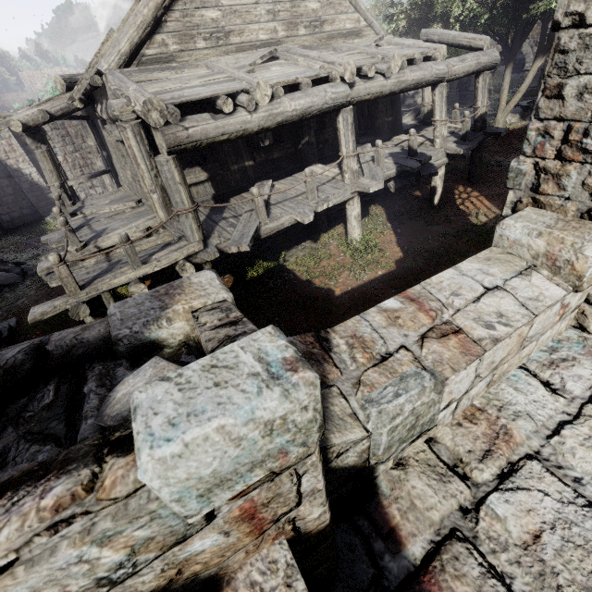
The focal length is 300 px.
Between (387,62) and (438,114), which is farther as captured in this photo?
(438,114)

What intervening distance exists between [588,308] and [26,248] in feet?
70.0

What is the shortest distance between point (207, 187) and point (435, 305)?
7361 millimetres

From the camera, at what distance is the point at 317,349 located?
2.22 meters

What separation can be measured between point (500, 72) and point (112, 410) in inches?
2007

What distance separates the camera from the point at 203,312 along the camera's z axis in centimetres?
152

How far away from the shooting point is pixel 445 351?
7.52ft

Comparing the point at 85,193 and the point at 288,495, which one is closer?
the point at 288,495

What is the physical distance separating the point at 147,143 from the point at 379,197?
29.2 ft

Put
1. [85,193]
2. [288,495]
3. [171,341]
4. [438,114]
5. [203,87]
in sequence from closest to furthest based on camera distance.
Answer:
[288,495]
[171,341]
[203,87]
[438,114]
[85,193]

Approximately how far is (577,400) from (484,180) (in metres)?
11.8

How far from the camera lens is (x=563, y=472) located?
229 cm

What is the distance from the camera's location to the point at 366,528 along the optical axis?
219 centimetres

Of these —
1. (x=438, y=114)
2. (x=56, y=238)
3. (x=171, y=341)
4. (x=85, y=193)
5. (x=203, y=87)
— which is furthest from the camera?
(x=85, y=193)

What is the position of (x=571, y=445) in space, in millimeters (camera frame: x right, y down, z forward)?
(2259, 1226, 2430)

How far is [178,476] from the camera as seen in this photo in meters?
0.67

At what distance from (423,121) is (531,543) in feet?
46.9

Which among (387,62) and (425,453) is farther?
(387,62)

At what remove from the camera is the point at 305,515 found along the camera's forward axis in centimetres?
125

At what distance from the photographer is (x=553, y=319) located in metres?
2.87

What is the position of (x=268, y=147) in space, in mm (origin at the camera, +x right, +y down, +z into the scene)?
(-795, -4326, 8625)

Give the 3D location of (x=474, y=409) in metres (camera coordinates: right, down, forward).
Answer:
(1.68, 1.06, 2.77)

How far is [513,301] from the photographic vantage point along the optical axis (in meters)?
2.59
